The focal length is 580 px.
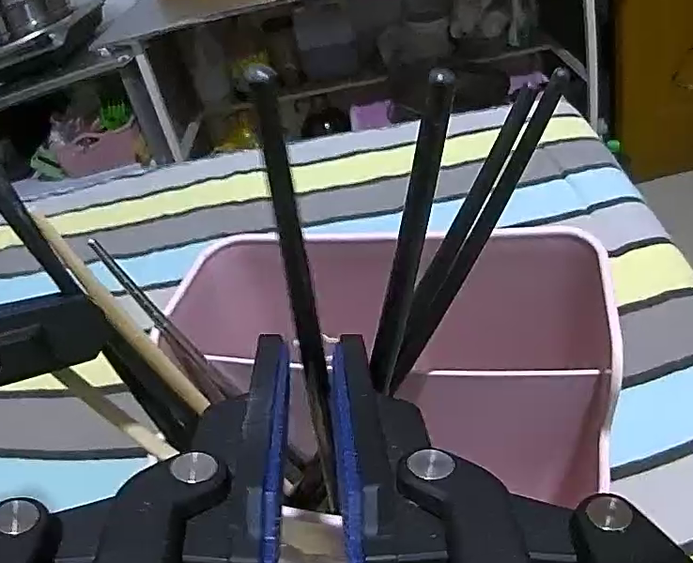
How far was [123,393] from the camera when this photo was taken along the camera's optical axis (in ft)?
1.176

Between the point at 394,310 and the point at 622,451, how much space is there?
20.1 cm

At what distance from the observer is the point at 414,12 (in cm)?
143.6

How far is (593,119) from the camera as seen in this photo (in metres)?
1.281

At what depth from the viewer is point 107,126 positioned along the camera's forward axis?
3.983 ft

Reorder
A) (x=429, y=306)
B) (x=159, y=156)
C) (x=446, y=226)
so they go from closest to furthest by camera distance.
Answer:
(x=429, y=306) → (x=446, y=226) → (x=159, y=156)

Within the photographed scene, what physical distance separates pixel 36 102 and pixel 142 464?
130.9 centimetres

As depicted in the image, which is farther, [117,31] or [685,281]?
[117,31]

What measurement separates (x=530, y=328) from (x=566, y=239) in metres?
0.039

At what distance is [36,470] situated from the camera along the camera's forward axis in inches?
12.58

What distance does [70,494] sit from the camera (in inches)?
11.93

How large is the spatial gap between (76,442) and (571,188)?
0.405m

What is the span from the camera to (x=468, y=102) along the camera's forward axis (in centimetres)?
126.9

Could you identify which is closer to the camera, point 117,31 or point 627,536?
point 627,536

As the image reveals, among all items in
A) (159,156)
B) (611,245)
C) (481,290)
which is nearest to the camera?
(481,290)

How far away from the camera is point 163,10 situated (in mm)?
1213

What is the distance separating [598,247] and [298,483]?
0.121m

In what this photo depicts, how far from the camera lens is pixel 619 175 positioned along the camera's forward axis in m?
0.428

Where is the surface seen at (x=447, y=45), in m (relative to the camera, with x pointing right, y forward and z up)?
(0.275, 1.421, 0.615)

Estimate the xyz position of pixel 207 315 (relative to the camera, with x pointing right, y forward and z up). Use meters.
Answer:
(-0.053, 0.218, -0.014)

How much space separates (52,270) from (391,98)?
1357 mm

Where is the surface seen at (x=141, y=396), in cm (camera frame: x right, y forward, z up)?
(-6.6, 17.9, -3.9)

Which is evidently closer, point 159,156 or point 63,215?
point 63,215
